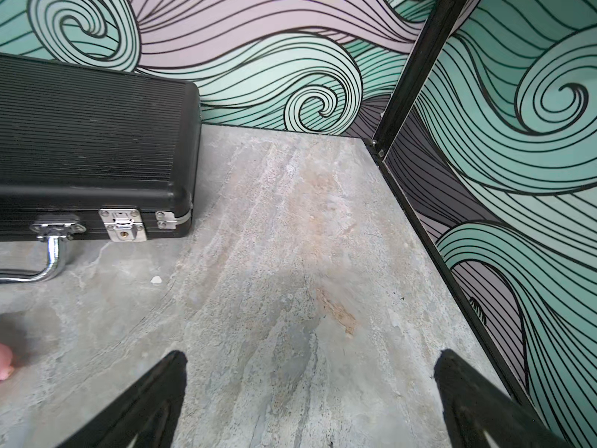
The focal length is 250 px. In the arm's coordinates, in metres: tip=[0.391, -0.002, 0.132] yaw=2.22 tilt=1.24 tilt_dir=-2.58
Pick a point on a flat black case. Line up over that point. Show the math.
Flat black case: pixel (56, 135)
Where the gripper would land: (261, 420)
Gap right in the picture ~ -0.211 m
Gap up in the picture ~ 0.170 m
Picture right, in the arm's axes = (cos(yaw), sin(yaw)) = (cos(2.22), sin(2.22)) = (-0.605, 0.797)
Picture up, in the arm's axes = (-sin(yaw), cos(yaw)) = (-0.797, -0.605)
Move = gap right * picture right + gap up * picture up = -0.211 * (-0.605, 0.797) + 0.170 * (-0.797, -0.605) = (-0.008, -0.271) m
Target = tip + move = (0.391, -0.002) + (-0.008, -0.271) = (0.383, -0.273) m
Length of the move = sqrt((-0.008)**2 + (-0.271)**2) = 0.271 m
Already lined up (within 0.02 m)? 0.271 >= 0.02, so no
